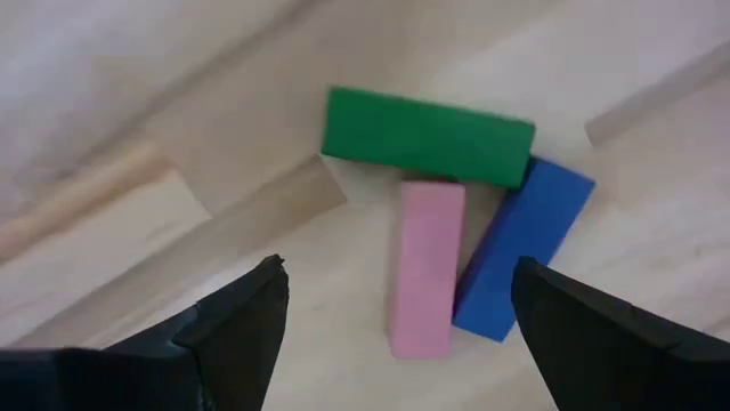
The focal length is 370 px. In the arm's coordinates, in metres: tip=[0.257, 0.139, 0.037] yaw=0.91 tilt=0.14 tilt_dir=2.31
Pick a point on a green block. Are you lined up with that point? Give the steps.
Green block: at (435, 138)
Where the gripper would land: (390, 232)
Error right in the image ≈ 0.014 m
Error up in the image ≈ 0.039 m
Image right, in the arm's axes = (cos(yaw), sin(yaw)) = (cos(0.91), sin(0.91)) = (0.614, 0.790)
Image up, in the arm's axes = (-sin(yaw), cos(yaw)) = (-0.790, 0.614)
Move = error right × image right + error up × image up = 0.014 × (0.614, 0.790) + 0.039 × (-0.790, 0.614) = (-0.022, 0.035) m
New position = tip + move = (0.257, 0.139) + (-0.022, 0.035) = (0.235, 0.174) m
Distance to move = √((-0.022)² + 0.035²) = 0.041 m
Lined up (within 0.02 m)? 0.041 ≥ 0.02, so no
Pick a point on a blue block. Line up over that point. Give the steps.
Blue block: at (538, 210)
Where the gripper would land: (390, 232)
Error right in the image ≈ 0.055 m
Error up in the image ≈ 0.012 m
Image right, in the arm's axes = (cos(yaw), sin(yaw)) = (cos(0.91), sin(0.91)) = (0.614, 0.790)
Image up, in the arm's axes = (-sin(yaw), cos(yaw)) = (-0.790, 0.614)
Move = error right × image right + error up × image up = 0.055 × (0.614, 0.790) + 0.012 × (-0.790, 0.614) = (0.024, 0.051) m
New position = tip + move = (0.257, 0.139) + (0.024, 0.051) = (0.281, 0.190) m
Distance to move = √(0.024² + 0.051²) = 0.056 m
Lined up before moving (within 0.02 m)? 0.056 ≥ 0.02, so no
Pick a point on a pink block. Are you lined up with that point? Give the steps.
Pink block: at (431, 216)
Where the gripper would land: (390, 232)
Error right in the image ≈ 0.015 m
Error up in the image ≈ 0.010 m
Image right, in the arm's axes = (cos(yaw), sin(yaw)) = (cos(0.91), sin(0.91)) = (0.614, 0.790)
Image up, in the arm's axes = (-sin(yaw), cos(yaw)) = (-0.790, 0.614)
Move = error right × image right + error up × image up = 0.015 × (0.614, 0.790) + 0.010 × (-0.790, 0.614) = (0.001, 0.018) m
New position = tip + move = (0.257, 0.139) + (0.001, 0.018) = (0.258, 0.157) m
Distance to move = √(0.001² + 0.018²) = 0.018 m
Lined up (within 0.02 m)? 0.018 < 0.02, so yes
